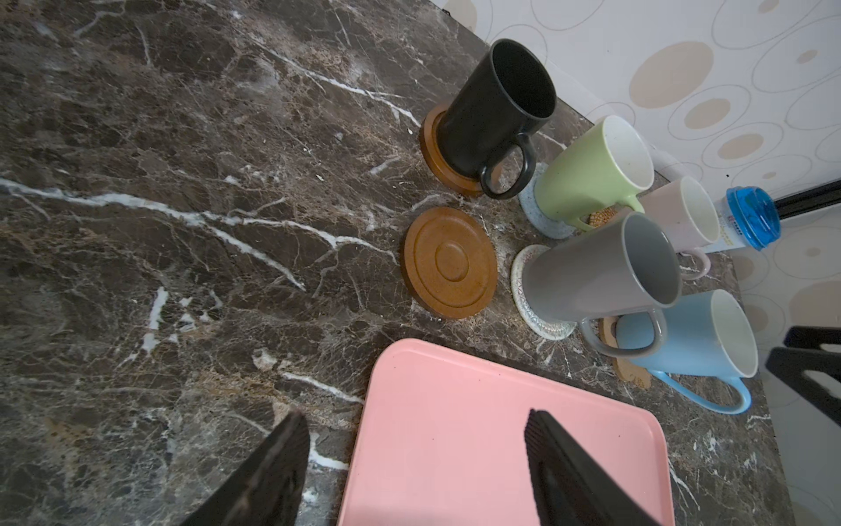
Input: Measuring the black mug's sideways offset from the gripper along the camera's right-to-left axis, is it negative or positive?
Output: negative
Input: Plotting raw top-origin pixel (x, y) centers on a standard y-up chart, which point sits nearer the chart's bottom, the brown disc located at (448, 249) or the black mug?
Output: the black mug
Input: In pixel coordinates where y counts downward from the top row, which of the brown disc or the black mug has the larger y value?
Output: the brown disc
